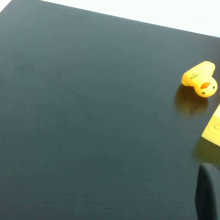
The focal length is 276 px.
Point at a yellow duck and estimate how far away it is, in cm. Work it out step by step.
Location: (200, 79)
Opposite edges: (190, 68), (217, 87)
Size in the image = sqrt((217 - 190)**2 + (87 - 68)**2) = 33 px
Physical size ~ 4.4 cm
Depth = focal length * physical size / size in the image = 276 * 4.4 / 33 = 36.8 cm
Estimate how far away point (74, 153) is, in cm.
27.7
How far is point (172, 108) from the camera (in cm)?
36.5
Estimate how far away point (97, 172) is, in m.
0.265
